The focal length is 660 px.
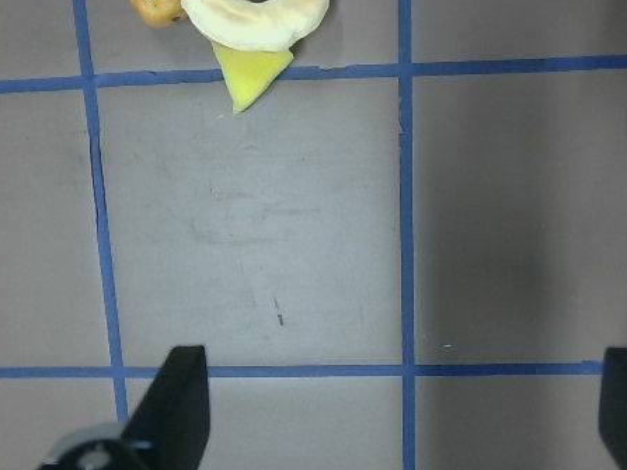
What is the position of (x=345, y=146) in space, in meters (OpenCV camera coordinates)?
(0.024, -0.067, 0.492)

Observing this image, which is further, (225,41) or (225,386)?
(225,386)

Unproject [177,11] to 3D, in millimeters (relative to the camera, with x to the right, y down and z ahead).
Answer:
(-92, -151, 445)

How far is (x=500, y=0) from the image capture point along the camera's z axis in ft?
1.497

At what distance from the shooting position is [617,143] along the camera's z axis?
0.469 metres

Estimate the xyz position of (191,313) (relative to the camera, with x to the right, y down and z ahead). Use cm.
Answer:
(-9.7, 6.2, 53.5)

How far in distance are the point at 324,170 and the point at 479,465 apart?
10.73 inches

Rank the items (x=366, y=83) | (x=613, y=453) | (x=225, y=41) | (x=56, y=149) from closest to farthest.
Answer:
1. (x=613, y=453)
2. (x=225, y=41)
3. (x=366, y=83)
4. (x=56, y=149)

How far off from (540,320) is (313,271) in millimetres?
182

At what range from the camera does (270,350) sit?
535 millimetres

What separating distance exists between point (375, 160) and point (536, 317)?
17.6 cm

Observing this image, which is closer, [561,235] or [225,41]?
[225,41]

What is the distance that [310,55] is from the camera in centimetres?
47.9

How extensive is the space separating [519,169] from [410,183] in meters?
0.082

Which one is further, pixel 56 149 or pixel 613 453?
pixel 56 149

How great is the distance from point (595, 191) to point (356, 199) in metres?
0.179

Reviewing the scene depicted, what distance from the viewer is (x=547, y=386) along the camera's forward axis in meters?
0.517

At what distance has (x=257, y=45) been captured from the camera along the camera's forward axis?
42.9 centimetres

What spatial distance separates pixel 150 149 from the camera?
50.9cm

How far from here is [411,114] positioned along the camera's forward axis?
0.481m

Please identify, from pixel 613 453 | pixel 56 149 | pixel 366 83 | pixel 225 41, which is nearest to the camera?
pixel 613 453

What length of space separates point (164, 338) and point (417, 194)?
0.767ft

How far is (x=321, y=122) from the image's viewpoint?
49.0cm
